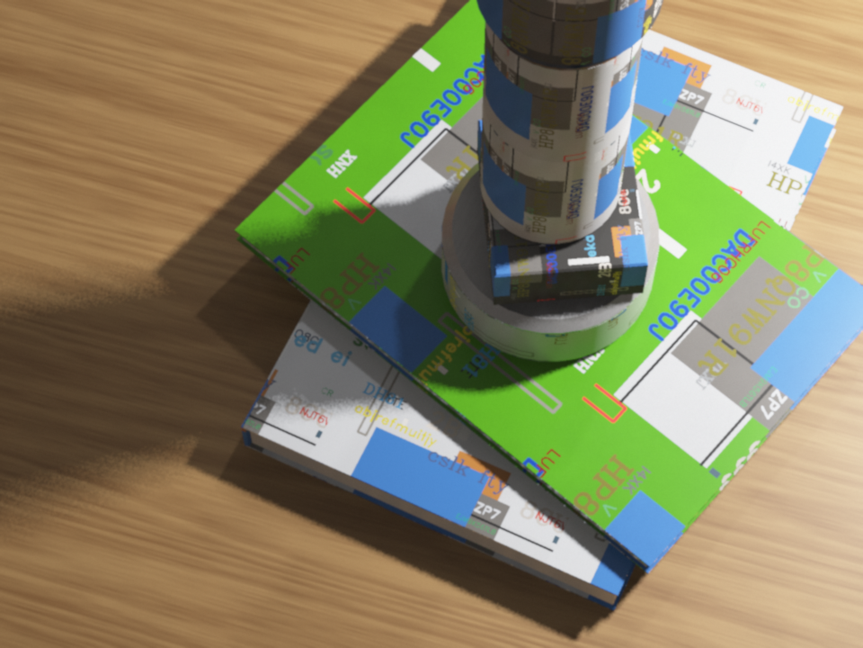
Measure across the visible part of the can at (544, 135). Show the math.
Actual size: about 5.2 cm
Edge pixels: (482, 129), (626, 144)
Size in the image = sqrt((626 - 482)^2 + (144 - 129)^2) = 145 px
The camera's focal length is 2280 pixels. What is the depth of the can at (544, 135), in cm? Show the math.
Depth = focal length * actual size / size in the image = 2280 * 5.2 / 145 = 81.8 cm
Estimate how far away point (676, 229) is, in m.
0.93
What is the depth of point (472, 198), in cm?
89.3
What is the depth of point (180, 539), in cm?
90.3
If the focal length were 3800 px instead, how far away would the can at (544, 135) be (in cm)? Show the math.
Depth = focal length * actual size / size in the image = 3800 * 5.2 / 145 = 136.3 cm
